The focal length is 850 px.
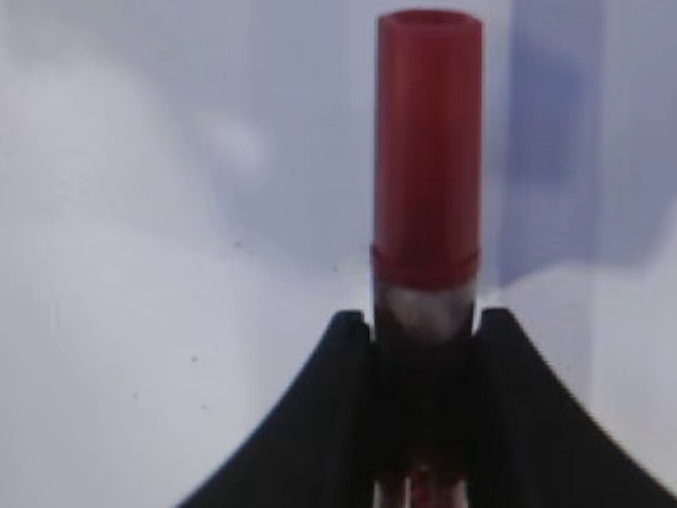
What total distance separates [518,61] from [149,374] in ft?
0.329

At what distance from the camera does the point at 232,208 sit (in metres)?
0.152

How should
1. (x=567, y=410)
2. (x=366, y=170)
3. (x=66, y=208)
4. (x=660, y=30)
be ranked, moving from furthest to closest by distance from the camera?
1. (x=66, y=208)
2. (x=366, y=170)
3. (x=660, y=30)
4. (x=567, y=410)

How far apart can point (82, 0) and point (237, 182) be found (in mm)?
39

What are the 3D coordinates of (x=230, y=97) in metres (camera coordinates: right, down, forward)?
(-0.018, -0.026, 0.141)

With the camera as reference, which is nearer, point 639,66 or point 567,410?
point 567,410

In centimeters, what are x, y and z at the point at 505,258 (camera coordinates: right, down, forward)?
(2.8, 0.1, 14.1)

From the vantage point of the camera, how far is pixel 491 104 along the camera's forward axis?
0.417 feet

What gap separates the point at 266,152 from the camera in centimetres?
14.4

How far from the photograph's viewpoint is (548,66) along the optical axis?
121 mm

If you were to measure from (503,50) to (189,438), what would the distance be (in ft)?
0.354

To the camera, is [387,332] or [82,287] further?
[82,287]

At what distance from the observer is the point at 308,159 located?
14.2 centimetres

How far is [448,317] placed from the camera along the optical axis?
10.6cm

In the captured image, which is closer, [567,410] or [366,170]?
[567,410]

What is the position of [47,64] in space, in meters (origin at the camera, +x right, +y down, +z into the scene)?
(-0.049, -0.033, 0.149)

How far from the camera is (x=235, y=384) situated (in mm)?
173

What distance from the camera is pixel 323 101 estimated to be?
0.136m

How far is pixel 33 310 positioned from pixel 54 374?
0.051 feet

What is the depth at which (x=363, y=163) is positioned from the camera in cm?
13.9

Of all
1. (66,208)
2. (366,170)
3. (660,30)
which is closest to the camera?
(660,30)

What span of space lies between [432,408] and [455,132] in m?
0.036
